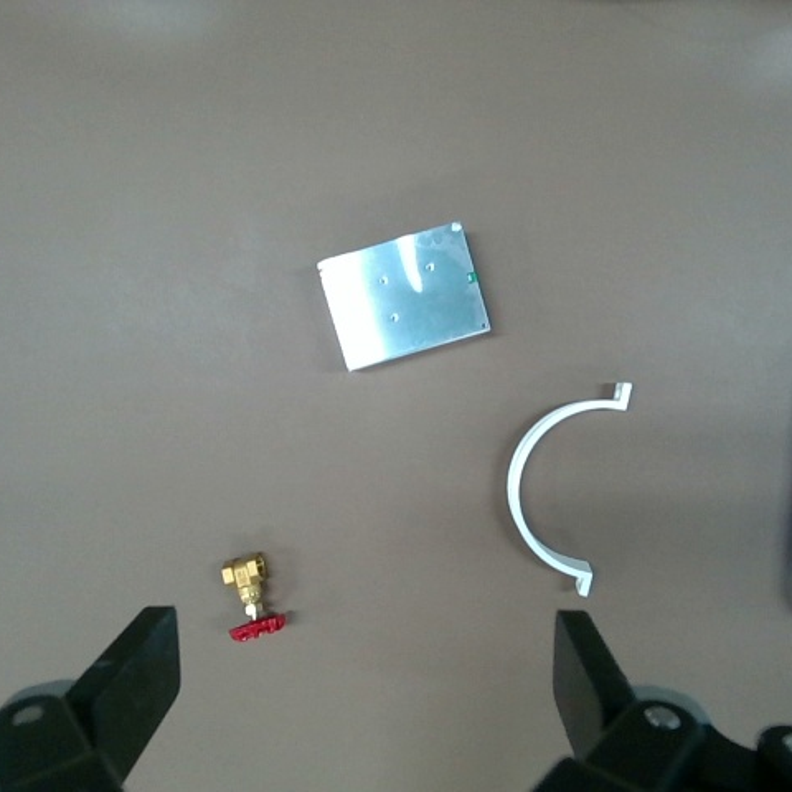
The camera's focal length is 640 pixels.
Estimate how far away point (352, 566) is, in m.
0.614
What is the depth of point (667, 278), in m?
0.591
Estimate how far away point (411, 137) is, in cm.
58.7
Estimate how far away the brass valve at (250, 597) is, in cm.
58.5
